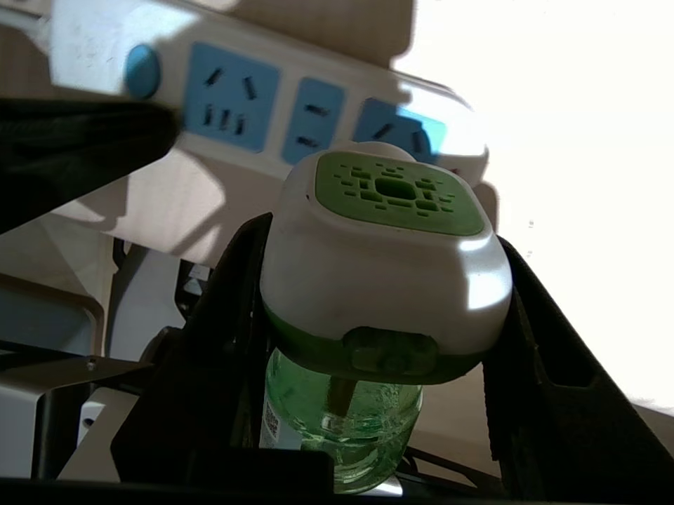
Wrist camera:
Is the camera closer to point 128,308 than to point 637,378? Yes or no?
No.
Seen from the camera, which is farther off, point 95,72 or point 486,339?
Point 95,72.
How far back from the lens is point 449,141?
Approximately 19.1 centimetres.
Which is the closer of the two, point 555,48 or point 380,360?
Point 380,360.
Compute the norm of the vector from point 380,360 to point 95,72.
Approximately 17.5 centimetres.
From point 555,48, how far is point 486,339?
Approximately 14.6 centimetres.
I need the actual distance from point 128,308 to point 449,141, not the on-screen one.
Approximately 80.0 centimetres.
